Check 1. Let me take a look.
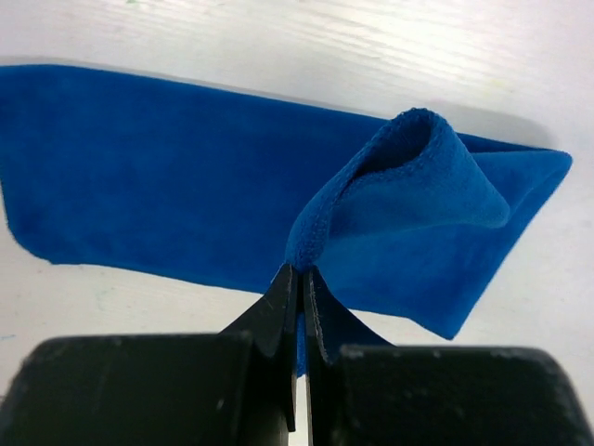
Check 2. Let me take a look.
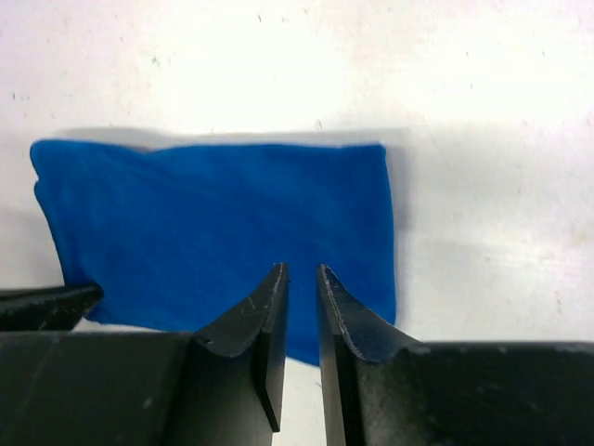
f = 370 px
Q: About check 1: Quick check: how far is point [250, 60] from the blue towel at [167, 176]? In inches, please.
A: Approximately 3.7 in
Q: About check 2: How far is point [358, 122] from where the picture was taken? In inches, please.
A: Approximately 8.6 in
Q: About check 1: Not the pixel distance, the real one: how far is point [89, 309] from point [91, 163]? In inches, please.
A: Approximately 5.4 in
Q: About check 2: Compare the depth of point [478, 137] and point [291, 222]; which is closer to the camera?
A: Point [478, 137]
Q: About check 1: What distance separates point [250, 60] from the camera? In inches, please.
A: Approximately 8.9 in
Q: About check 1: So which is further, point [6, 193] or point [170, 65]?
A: Point [6, 193]
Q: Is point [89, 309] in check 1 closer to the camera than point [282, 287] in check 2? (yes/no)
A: No
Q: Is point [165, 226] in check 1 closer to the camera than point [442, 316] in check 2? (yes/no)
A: No
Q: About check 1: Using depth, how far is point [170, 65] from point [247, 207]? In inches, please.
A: Approximately 4.1 in
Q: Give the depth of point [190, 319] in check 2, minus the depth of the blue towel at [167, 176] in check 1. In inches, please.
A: 1.8 in
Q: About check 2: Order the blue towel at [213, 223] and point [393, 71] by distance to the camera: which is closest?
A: Point [393, 71]
